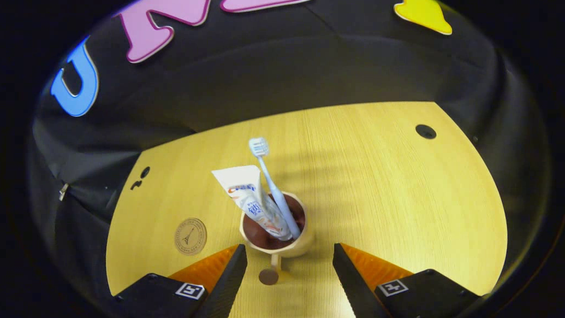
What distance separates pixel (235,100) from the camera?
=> 15.1 in
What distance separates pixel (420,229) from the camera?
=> 7.4 in
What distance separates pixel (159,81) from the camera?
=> 11.0 in
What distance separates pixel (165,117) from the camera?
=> 15.4 in
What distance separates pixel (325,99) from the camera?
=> 15.7 in
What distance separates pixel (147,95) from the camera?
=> 12.0 in
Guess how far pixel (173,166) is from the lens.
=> 17.4 in
